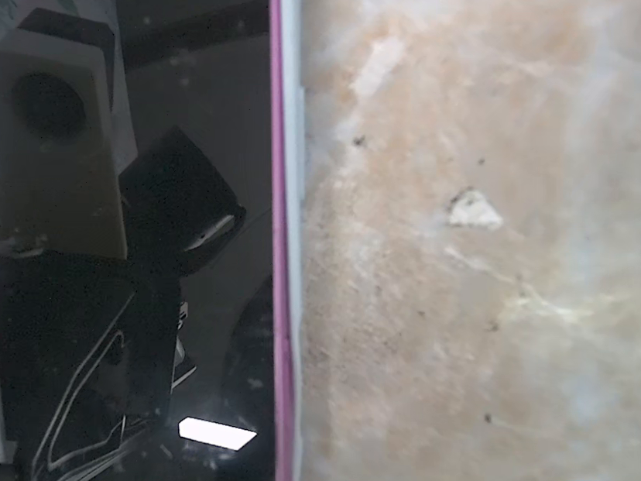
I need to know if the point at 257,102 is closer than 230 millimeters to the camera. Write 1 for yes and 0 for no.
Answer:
1
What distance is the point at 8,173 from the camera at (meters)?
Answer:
0.100 meters
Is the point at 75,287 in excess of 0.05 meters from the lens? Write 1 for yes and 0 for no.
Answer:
1
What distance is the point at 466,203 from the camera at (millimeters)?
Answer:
101 millimeters
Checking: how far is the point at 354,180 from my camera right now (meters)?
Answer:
0.103 meters
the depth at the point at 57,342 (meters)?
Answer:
0.106 meters
